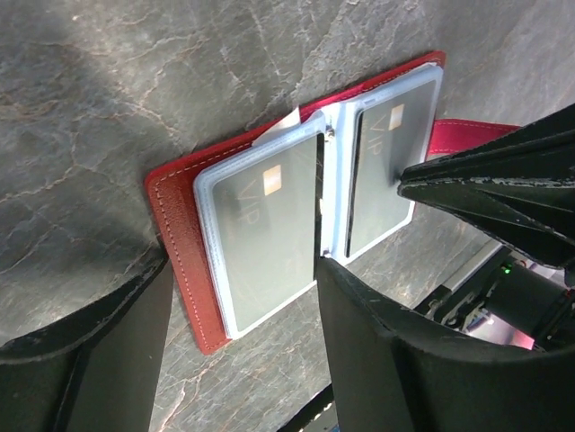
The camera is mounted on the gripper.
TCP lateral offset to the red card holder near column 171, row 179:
left by 2.5 cm
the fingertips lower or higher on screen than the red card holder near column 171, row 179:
lower
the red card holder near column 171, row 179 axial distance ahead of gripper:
1.3 cm
